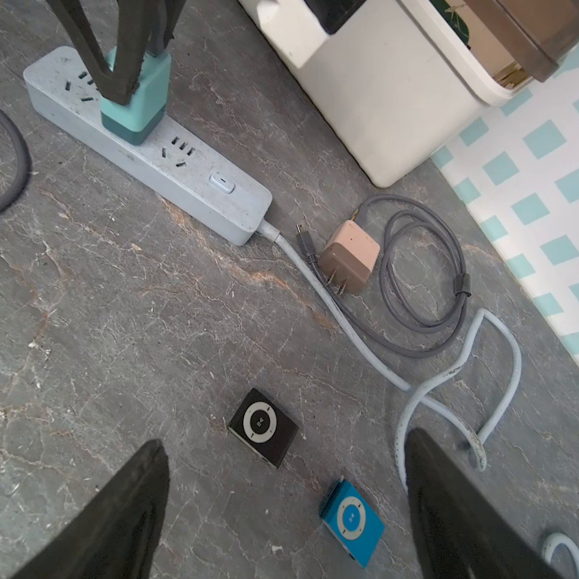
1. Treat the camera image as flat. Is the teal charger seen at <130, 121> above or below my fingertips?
The teal charger seen at <130, 121> appears above the fingertips in the camera image.
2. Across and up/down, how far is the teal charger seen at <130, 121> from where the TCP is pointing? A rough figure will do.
Shift 0.09m to the left and 0.08m up.
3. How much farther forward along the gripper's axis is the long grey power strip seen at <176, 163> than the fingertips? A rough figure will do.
Approximately 0.17m.
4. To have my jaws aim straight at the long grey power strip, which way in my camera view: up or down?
The gripper should go up.
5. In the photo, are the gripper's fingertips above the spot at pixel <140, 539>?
Yes.
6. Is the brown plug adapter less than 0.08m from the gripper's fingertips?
No
